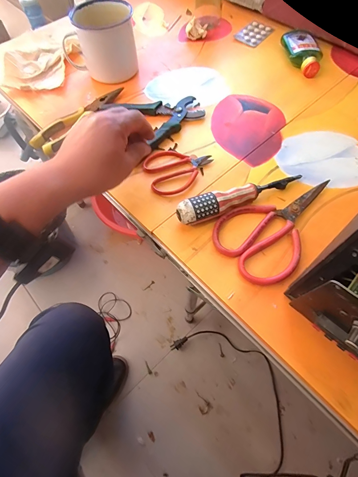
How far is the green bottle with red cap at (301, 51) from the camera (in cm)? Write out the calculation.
Edges: (290, 30), (314, 77)
True span parallel to the image plane ~ 10.0 cm
Span in pixels = sqrt((314 - 290)**2 + (77 - 30)**2) = 53 px
Focal length ~ 270 px
Depth = focal length * true span / span in pixels = 270 * 10.0 / 53 = 50.9 cm
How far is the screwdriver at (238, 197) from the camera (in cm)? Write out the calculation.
Edges: (176, 216), (300, 175)
True span parallel to the image plane ~ 17.6 cm
Span in pixels = sqrt((300 - 176)**2 + (216 - 175)**2) = 131 px
Depth = focal length * true span / span in pixels = 270 * 17.6 / 131 = 36.3 cm
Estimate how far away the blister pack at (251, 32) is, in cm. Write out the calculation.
Edges: (233, 36), (273, 30)
True span parallel to the image plane ~ 8.6 cm
Span in pixels = sqrt((273 - 233)**2 + (36 - 30)**2) = 40 px
Depth = focal length * true span / span in pixels = 270 * 8.6 / 40 = 58.0 cm
